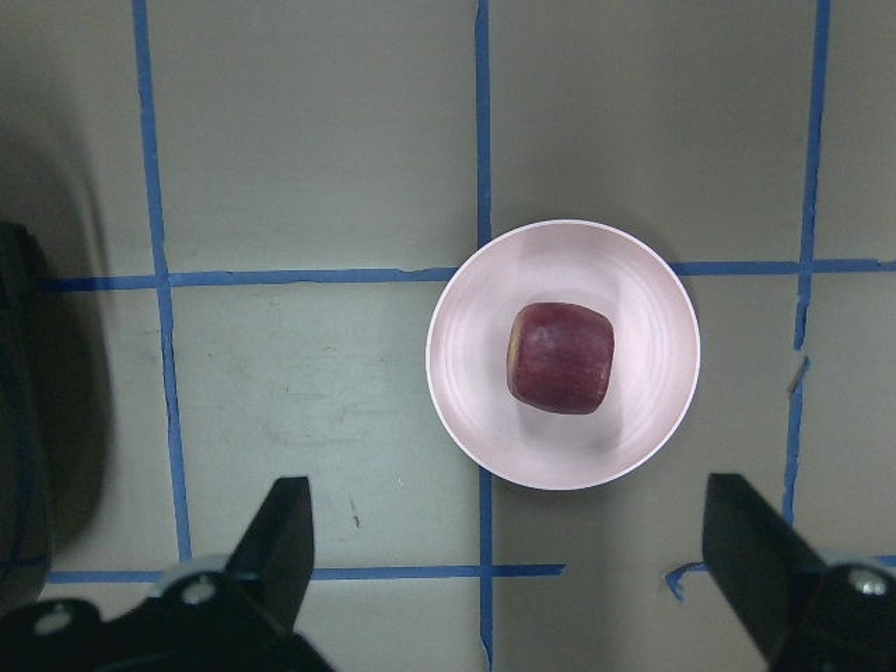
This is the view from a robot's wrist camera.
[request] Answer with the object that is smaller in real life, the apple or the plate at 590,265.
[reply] the apple
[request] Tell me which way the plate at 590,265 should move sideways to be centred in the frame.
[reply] left
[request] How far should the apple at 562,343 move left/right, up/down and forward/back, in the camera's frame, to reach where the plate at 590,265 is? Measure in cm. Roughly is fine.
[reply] right 3 centimetres, up 6 centimetres, forward 6 centimetres
